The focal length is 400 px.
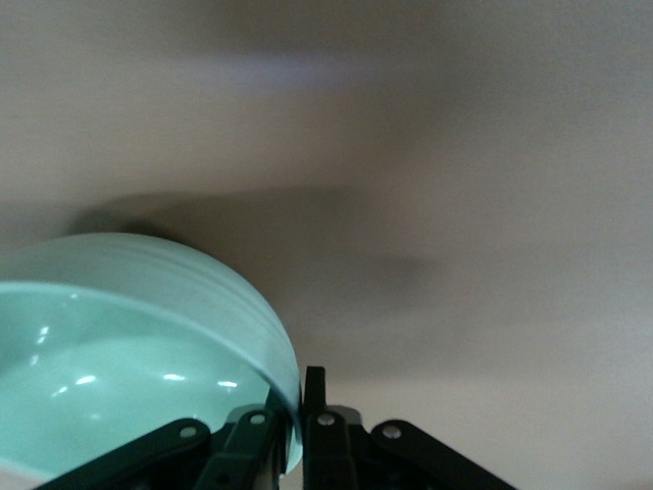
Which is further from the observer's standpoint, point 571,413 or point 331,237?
point 571,413

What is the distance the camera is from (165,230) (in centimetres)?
15.2

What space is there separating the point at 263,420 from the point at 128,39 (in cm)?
11.7

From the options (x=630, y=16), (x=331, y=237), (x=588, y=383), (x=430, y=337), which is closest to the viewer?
(x=630, y=16)

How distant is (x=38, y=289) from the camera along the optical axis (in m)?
0.100

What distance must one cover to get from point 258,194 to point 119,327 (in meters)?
0.095

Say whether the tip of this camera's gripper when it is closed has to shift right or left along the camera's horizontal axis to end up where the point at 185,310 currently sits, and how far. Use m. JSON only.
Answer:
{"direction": "left", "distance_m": 0.028}

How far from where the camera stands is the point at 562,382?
0.214 m

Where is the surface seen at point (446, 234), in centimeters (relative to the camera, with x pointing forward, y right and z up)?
(15.2, 4.5, 0.5)

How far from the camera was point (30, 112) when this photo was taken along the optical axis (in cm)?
12.4

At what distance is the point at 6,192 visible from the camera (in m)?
0.142

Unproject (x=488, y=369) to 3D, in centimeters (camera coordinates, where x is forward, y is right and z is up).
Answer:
(20.6, 8.3, -6.4)

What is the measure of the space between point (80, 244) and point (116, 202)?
0.033 metres

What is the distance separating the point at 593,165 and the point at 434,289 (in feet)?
0.244

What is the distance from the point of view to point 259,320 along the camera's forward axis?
12.8cm

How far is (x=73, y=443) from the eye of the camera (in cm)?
17.0

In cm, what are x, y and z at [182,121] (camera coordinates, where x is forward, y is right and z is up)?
(12.6, -4.7, 4.0)

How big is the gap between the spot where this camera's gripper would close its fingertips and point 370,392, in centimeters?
6.9

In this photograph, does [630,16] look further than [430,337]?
No

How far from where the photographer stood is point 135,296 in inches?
4.07

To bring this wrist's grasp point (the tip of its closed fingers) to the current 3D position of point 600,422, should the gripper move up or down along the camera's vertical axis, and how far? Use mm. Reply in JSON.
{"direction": "down", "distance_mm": 48}

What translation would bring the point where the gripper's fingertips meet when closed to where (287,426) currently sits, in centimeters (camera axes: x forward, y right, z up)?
(-3.0, -0.3, -0.1)

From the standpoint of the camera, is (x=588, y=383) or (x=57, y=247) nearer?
(x=57, y=247)

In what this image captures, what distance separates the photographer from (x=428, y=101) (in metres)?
0.121

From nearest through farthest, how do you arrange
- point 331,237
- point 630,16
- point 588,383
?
point 630,16, point 331,237, point 588,383

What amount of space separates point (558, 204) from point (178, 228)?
14.3cm

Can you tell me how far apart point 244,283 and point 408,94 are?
0.082 m
